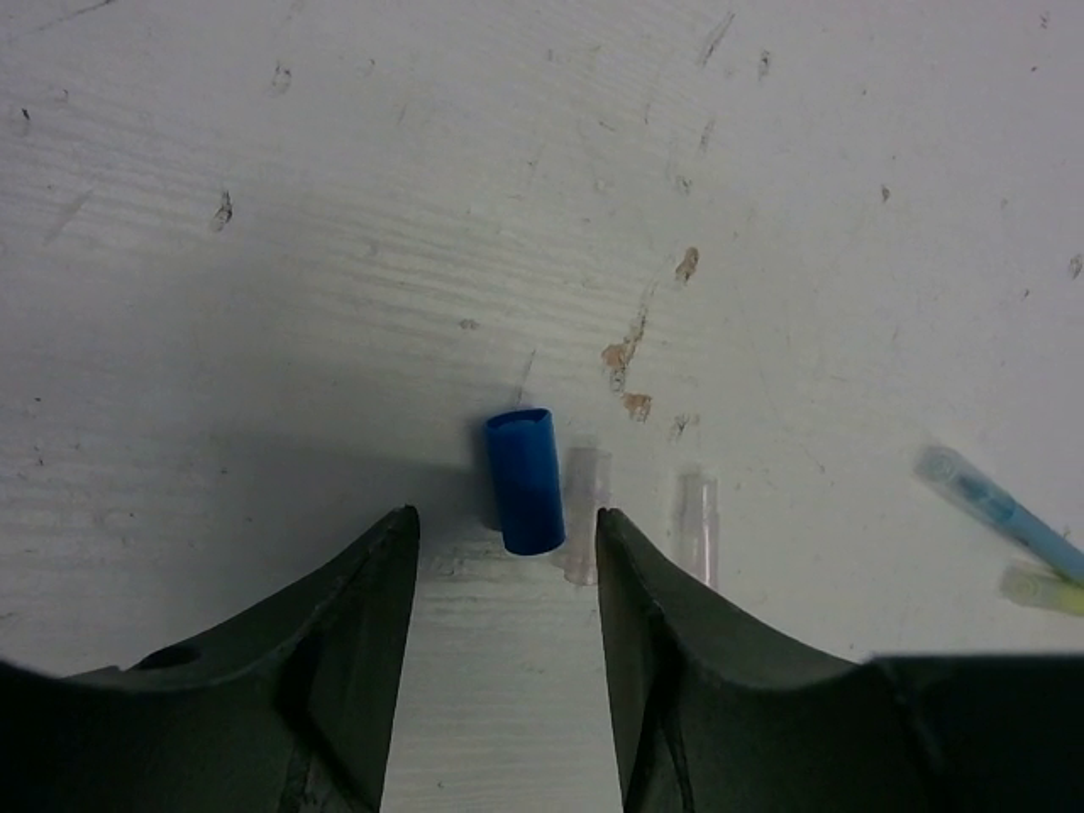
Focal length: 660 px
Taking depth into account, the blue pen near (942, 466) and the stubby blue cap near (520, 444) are 6 inches apart.
